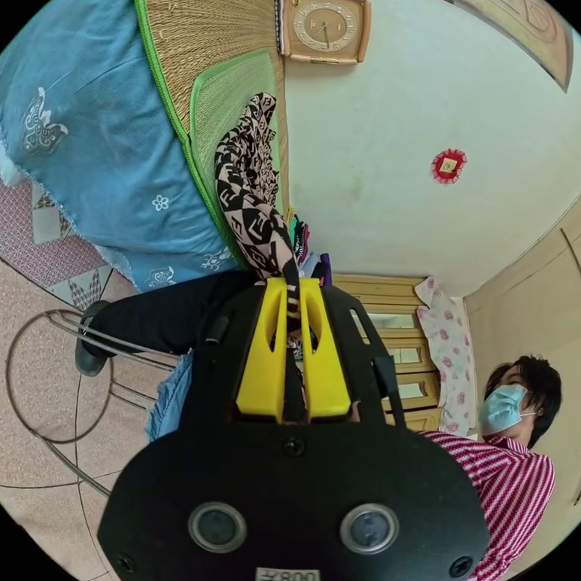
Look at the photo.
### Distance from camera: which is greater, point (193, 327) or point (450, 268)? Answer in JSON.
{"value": "point (450, 268)"}

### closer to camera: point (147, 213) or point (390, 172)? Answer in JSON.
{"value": "point (147, 213)"}

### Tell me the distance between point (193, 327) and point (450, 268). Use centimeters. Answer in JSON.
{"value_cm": 266.1}

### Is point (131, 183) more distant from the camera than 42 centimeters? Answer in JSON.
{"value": false}

